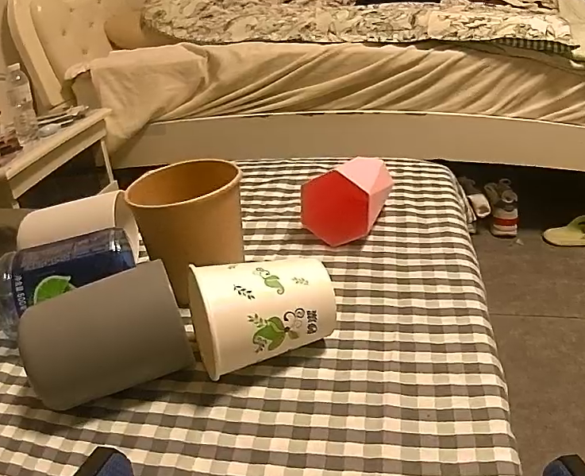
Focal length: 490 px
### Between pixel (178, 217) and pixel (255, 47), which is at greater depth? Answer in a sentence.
Pixel (255, 47) is deeper.

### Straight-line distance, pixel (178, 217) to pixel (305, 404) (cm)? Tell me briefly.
roughly 15.1 cm

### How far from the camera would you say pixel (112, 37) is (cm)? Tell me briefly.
Estimated at 168.0 cm.

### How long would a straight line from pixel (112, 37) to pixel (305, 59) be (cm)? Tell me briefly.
approx 86.6 cm

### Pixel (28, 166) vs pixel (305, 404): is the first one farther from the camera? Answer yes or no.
yes

